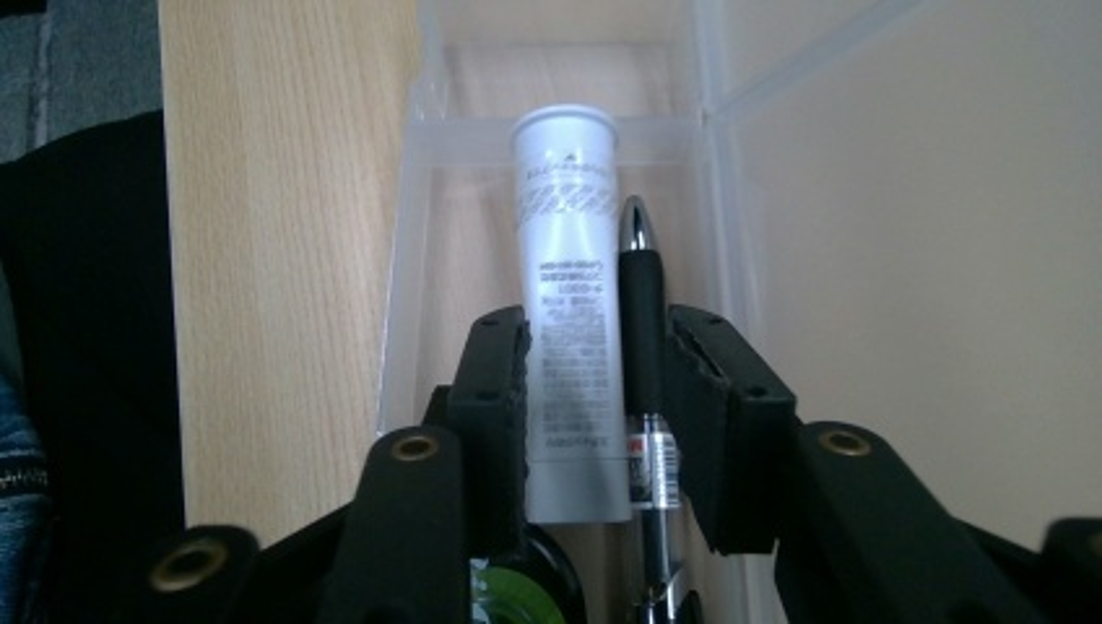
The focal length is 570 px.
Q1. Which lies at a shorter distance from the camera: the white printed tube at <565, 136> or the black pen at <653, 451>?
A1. The black pen

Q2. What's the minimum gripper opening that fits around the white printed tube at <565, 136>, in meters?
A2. 0.015 meters

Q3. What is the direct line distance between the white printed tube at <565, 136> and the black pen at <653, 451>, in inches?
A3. 2.7 inches

